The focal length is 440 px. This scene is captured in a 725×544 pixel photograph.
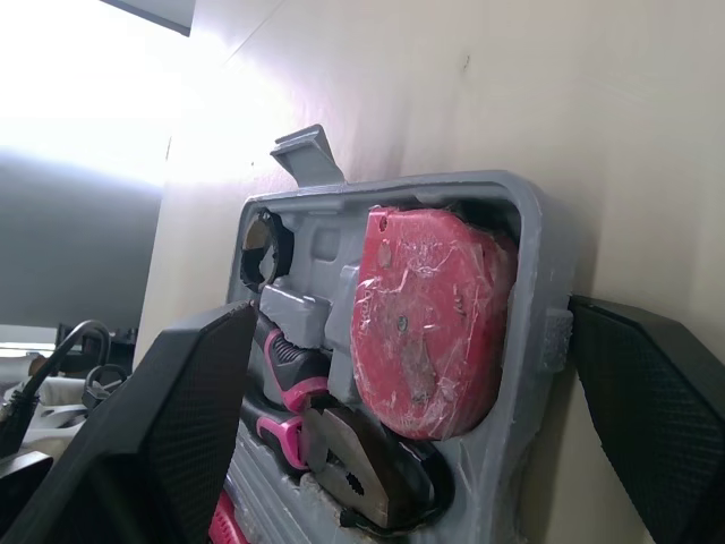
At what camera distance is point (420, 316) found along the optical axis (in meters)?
0.10

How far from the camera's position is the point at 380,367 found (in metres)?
0.11

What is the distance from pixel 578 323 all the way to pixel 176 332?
0.08 metres

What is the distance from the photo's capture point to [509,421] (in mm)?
84

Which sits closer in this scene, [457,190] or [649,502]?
[649,502]

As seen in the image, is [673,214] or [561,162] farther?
[561,162]

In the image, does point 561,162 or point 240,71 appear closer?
point 561,162

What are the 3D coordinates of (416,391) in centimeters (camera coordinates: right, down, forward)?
(1.2, 2.7, 10.1)

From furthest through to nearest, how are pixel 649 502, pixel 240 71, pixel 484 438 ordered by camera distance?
1. pixel 240 71
2. pixel 484 438
3. pixel 649 502

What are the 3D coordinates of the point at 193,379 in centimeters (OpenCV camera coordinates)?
(-2.6, 1.6, 6.7)

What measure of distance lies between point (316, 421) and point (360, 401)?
1.9cm

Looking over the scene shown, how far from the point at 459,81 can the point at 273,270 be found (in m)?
0.12

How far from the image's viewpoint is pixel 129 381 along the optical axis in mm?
64

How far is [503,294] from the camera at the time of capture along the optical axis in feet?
0.29

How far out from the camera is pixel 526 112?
11.6 centimetres

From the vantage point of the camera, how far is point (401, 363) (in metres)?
0.11

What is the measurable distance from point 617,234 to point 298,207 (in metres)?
0.13

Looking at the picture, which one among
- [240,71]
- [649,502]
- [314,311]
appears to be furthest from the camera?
[240,71]

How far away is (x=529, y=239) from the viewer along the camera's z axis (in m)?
0.08

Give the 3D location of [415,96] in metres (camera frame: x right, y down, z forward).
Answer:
(0.018, -0.063, 0.159)

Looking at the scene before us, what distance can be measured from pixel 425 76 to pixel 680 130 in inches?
3.57

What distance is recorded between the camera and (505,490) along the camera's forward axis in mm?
85

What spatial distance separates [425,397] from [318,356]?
0.07m
